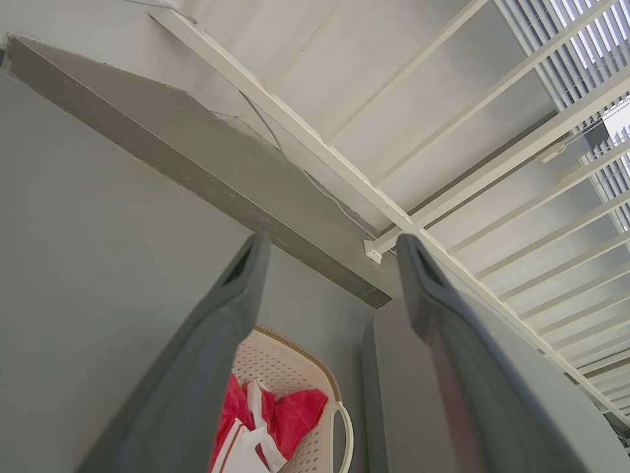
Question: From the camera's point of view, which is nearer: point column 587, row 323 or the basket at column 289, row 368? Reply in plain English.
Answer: I'd say the basket at column 289, row 368.

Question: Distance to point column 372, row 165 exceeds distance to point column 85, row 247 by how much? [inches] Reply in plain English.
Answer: That's about 24.4 inches.

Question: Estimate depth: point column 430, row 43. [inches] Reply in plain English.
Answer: The depth is 26.3 inches.

